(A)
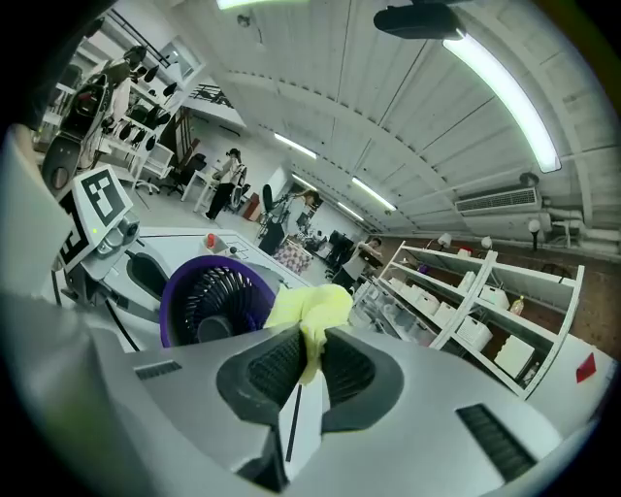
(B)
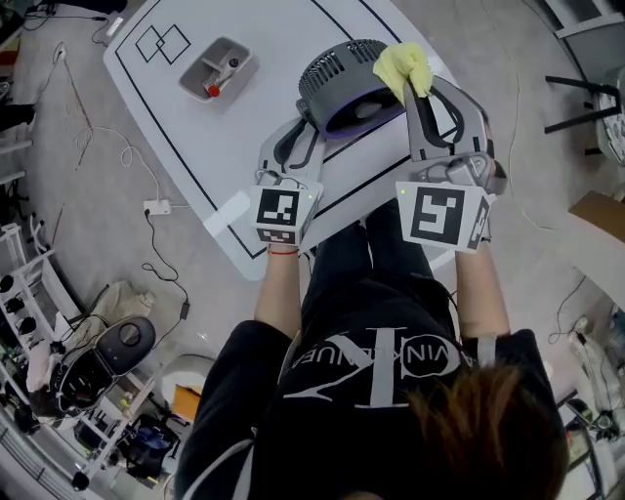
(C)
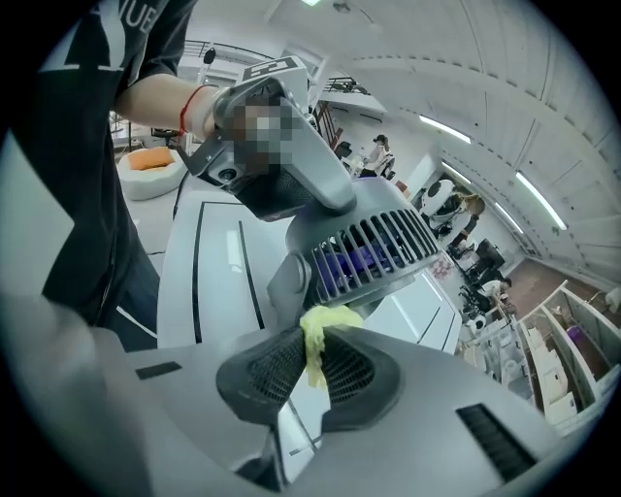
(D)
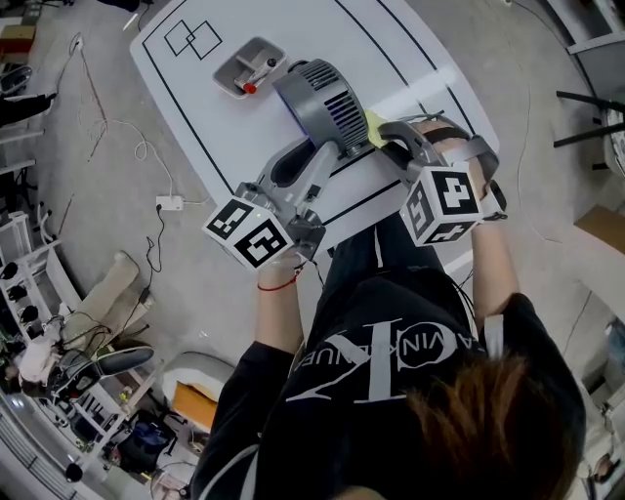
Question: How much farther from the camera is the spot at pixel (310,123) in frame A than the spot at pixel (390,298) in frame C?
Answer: 7.2 ft.

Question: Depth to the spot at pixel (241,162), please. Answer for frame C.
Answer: ~0.4 ft.

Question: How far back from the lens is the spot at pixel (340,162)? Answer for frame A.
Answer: ~11.2 ft.

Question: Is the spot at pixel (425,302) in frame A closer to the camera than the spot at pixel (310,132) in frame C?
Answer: No.

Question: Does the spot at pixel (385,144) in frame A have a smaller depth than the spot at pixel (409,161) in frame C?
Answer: Yes.

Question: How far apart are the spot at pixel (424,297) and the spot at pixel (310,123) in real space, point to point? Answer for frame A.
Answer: ~12.4 ft.

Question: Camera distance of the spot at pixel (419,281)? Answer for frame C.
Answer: ~1.5 ft.

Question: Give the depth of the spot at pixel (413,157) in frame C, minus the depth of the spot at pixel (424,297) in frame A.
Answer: 6.9 ft.

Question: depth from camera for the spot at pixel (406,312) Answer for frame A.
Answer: ~5.7 ft.

